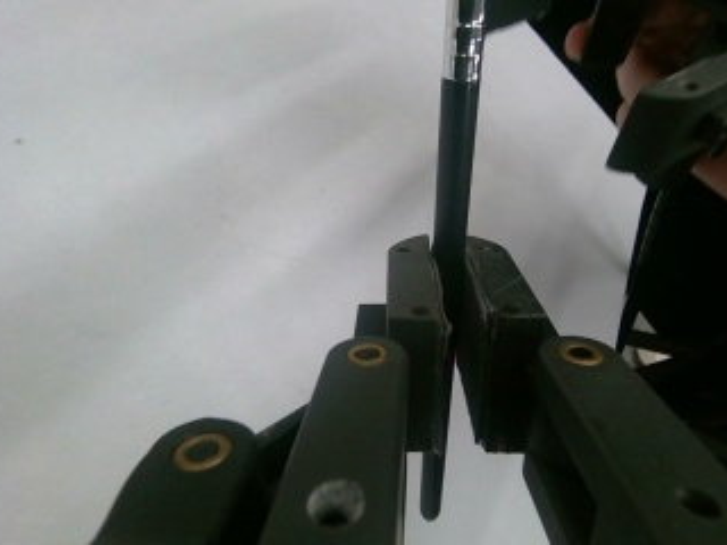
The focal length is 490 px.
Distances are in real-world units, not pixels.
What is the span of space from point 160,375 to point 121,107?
0.320 ft

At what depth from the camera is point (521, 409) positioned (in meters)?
0.081

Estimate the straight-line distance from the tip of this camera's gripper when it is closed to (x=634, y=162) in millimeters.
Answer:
58

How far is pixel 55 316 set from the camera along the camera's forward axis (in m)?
0.141

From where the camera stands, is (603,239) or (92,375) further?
(603,239)

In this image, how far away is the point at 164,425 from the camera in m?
0.144

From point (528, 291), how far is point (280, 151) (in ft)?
0.502

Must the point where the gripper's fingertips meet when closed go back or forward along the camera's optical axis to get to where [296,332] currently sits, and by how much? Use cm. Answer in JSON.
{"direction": "forward", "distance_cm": 7.0}

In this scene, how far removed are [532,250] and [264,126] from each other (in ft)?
0.555

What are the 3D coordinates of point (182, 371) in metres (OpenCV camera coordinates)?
(-0.055, 0.030, 0.153)

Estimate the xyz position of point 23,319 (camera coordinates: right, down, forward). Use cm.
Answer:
(-9.1, 1.2, 13.7)

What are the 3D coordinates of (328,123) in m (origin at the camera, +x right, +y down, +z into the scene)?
(-0.016, -0.071, 0.237)

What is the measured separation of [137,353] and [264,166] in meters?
0.091

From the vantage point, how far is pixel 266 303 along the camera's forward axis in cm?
17.9

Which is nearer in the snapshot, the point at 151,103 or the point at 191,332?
the point at 191,332

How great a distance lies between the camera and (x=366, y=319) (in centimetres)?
9.2

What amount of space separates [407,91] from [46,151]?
7.51 inches

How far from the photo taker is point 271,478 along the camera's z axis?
6.7 centimetres

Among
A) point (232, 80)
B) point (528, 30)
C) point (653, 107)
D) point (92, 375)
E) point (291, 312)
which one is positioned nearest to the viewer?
point (653, 107)

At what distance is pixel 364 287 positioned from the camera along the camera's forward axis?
0.207 meters

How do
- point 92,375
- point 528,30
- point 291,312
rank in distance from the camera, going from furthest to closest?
1. point 528,30
2. point 291,312
3. point 92,375

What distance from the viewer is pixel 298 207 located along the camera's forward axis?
0.674 feet

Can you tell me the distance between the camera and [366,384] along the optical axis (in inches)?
2.63

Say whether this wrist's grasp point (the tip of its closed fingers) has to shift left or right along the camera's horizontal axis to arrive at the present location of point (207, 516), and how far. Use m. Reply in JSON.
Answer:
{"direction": "left", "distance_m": 0.032}

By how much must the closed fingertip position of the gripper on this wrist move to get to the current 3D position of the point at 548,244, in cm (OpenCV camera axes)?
(9.9, -2.0, 19.1)

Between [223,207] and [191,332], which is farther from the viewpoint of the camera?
[223,207]

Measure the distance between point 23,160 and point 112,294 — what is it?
4.9 cm
